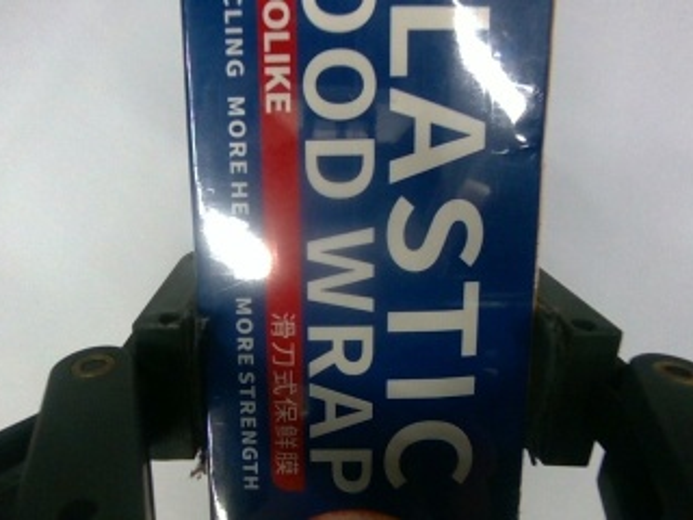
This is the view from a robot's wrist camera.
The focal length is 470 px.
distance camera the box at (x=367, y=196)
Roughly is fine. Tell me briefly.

Somewhere near 3 in.

